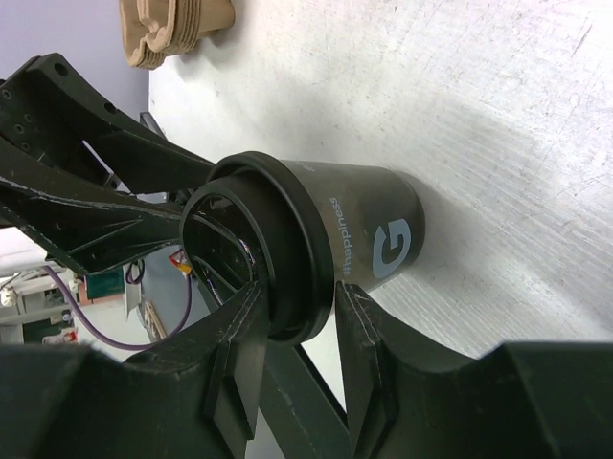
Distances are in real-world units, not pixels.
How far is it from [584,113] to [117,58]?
69.3 centimetres

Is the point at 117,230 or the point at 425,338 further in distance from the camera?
the point at 117,230

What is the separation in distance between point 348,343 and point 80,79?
22.7 cm

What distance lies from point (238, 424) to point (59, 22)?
0.69 metres

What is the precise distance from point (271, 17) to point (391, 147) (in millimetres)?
170

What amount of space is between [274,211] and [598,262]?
126 millimetres

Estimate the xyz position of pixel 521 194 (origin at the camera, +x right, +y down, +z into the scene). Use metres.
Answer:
(0.095, -0.015, 0.164)

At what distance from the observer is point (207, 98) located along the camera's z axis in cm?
44.0

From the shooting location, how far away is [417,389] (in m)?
0.06

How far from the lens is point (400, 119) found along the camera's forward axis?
0.699ft

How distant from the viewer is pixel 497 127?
16.9 cm

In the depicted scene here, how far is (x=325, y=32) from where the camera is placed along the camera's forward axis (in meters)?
0.26

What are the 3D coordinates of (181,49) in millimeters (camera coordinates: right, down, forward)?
(-115, -168, 351)

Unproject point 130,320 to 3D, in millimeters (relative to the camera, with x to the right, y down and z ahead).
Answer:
(-466, 249, 1005)

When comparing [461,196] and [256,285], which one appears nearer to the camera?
[256,285]

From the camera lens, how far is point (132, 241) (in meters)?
0.23

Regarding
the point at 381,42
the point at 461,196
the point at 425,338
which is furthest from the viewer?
the point at 381,42

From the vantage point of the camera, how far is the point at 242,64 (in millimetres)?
357

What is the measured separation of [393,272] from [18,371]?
17.0cm

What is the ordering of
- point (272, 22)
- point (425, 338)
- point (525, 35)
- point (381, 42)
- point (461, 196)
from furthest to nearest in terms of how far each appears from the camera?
point (272, 22) → point (381, 42) → point (461, 196) → point (525, 35) → point (425, 338)

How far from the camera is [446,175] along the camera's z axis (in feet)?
0.64

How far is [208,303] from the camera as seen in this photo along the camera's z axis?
0.54 m

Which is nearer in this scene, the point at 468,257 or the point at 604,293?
the point at 604,293
